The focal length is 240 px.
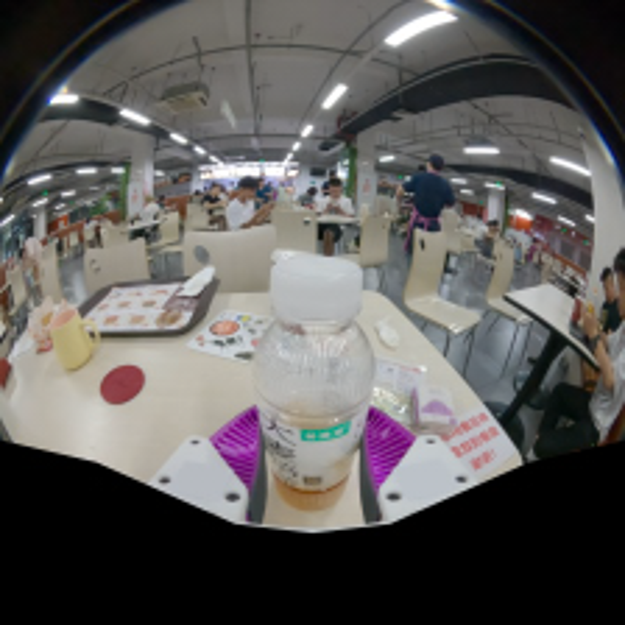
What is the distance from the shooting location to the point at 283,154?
6790 millimetres

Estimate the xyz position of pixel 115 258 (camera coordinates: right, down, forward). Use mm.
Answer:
(-764, -208, 689)

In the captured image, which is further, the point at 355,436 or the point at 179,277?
the point at 179,277

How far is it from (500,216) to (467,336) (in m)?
6.359

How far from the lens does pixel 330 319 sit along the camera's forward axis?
3.39 inches

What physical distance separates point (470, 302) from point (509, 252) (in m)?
1.477

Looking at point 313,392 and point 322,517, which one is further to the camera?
point 322,517

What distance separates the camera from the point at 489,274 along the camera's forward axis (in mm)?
4233

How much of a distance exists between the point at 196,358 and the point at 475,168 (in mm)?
8433

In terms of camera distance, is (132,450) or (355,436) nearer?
(355,436)

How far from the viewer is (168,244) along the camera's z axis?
2.788 m

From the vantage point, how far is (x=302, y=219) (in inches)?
67.35

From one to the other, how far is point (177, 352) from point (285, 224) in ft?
5.095

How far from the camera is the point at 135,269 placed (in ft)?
2.394

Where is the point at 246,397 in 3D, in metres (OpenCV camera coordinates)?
(-0.087, 0.113, 0.300)

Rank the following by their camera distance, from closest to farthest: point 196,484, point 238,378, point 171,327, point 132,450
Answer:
point 196,484 → point 132,450 → point 238,378 → point 171,327

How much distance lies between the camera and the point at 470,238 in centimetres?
358.5

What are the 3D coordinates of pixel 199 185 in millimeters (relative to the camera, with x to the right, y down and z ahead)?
(-3622, -4031, 6419)

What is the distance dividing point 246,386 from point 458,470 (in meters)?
0.295

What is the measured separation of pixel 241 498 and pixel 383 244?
211.6 centimetres

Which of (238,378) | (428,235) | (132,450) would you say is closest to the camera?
(132,450)

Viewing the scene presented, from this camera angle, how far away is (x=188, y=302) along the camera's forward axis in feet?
1.700

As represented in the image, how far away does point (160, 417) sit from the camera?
24.5 centimetres
